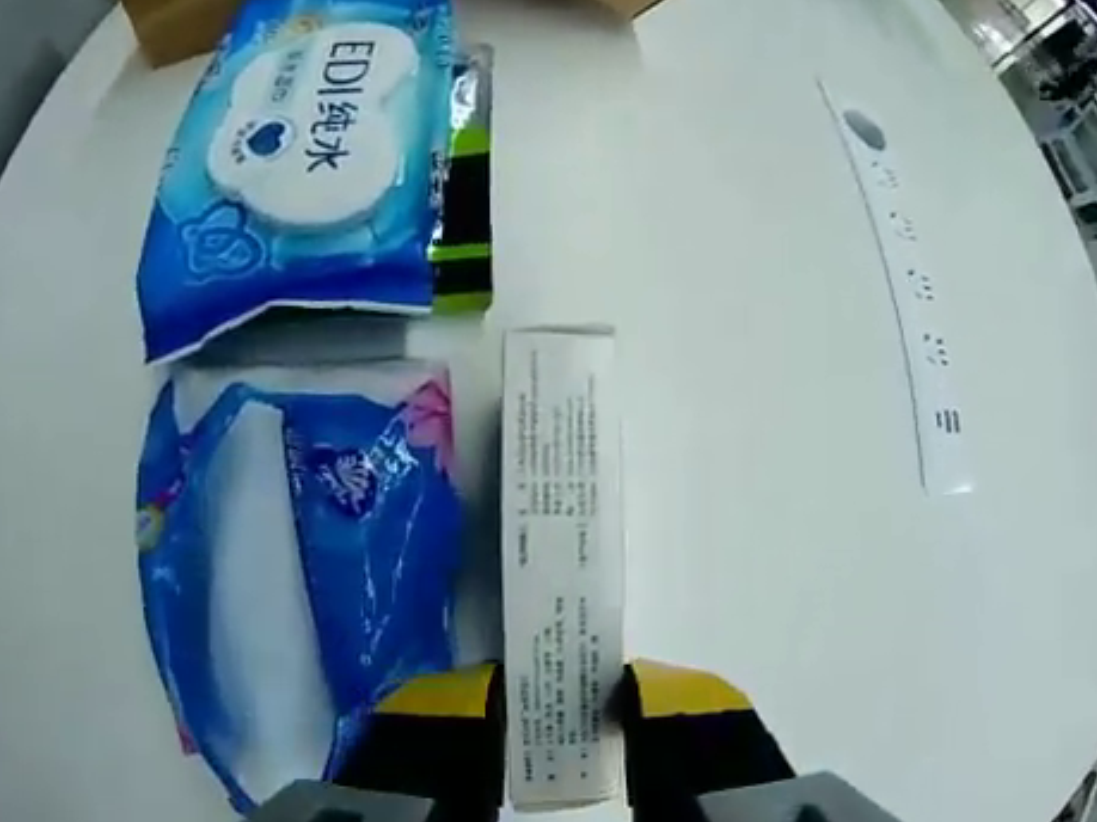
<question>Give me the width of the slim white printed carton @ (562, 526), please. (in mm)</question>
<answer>Approximately 27 millimeters.</answer>
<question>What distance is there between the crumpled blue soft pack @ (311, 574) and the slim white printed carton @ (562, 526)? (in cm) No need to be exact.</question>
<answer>Roughly 6 centimeters.</answer>
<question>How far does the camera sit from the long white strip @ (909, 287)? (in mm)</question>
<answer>Maybe 236 millimeters.</answer>
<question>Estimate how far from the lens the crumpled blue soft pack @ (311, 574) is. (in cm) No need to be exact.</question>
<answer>Its depth is about 10 centimeters.</answer>
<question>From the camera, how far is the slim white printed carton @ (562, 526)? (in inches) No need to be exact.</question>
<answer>About 4 inches.</answer>
